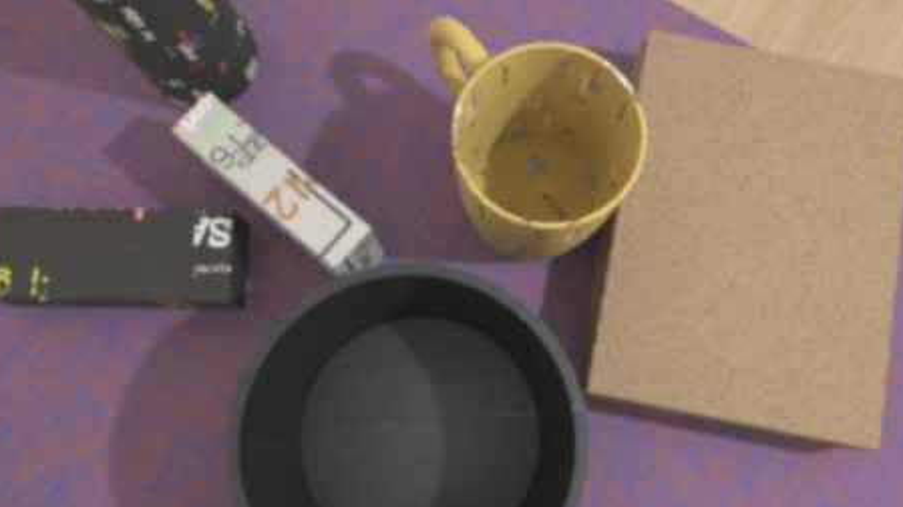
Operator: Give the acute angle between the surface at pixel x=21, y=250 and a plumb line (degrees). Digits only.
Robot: 90
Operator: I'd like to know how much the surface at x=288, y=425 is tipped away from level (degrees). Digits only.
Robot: 84
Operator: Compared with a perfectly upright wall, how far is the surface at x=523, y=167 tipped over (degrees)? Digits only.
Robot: 90
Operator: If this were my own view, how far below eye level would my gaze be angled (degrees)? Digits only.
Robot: 78
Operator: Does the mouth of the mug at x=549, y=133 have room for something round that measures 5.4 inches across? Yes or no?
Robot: No
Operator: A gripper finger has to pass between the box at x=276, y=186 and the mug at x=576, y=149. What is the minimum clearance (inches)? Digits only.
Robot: 1.5
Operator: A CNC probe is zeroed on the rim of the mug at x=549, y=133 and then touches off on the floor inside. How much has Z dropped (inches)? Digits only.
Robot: 3.3
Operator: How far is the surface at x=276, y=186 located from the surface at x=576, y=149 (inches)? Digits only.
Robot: 5.4
